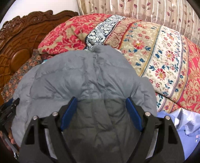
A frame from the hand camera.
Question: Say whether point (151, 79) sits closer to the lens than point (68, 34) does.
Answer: yes

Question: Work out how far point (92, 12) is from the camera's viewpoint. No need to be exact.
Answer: 72 cm

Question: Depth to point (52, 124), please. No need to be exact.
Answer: 5 cm

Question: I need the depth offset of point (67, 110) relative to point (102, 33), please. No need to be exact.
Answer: -22 cm

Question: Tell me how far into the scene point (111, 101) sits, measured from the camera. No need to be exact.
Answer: 12 cm

